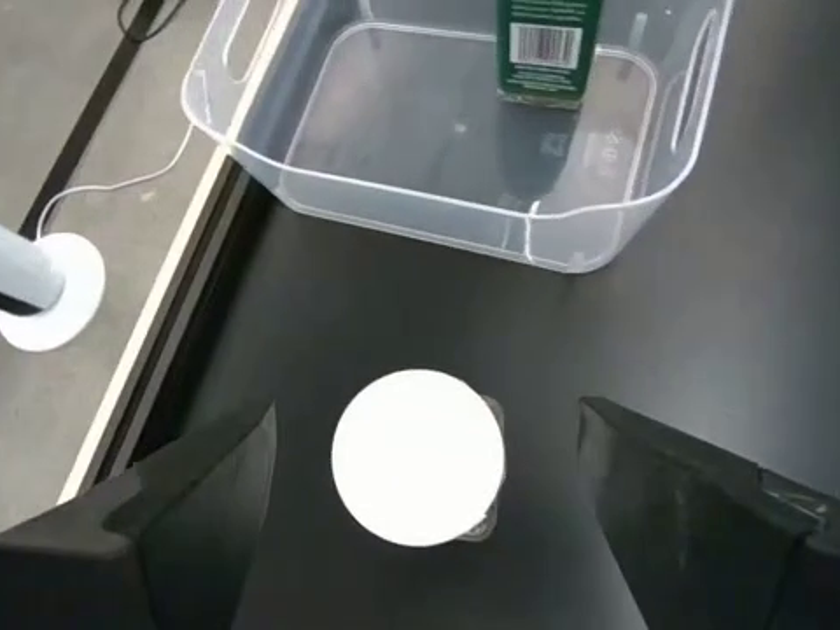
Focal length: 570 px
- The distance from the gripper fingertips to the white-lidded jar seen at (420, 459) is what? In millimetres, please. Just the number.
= 39
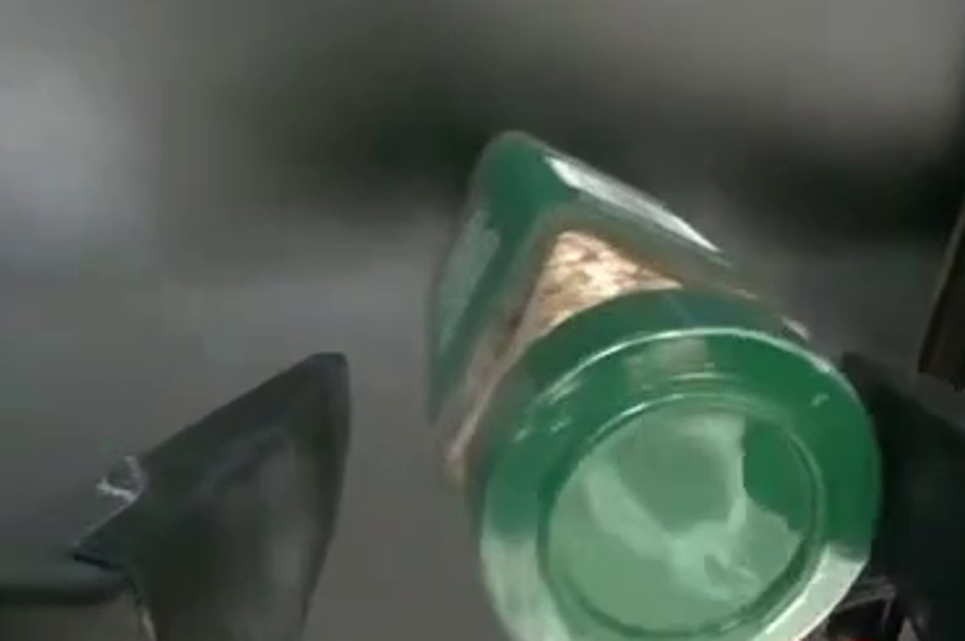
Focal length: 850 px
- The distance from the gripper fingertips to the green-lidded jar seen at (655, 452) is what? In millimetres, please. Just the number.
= 22
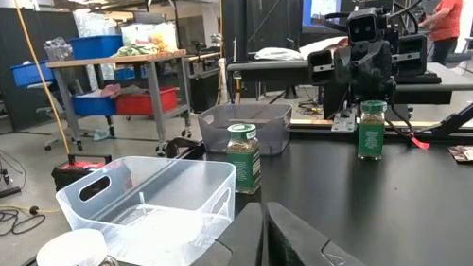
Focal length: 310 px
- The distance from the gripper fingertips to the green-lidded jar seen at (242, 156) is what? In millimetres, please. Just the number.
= 369
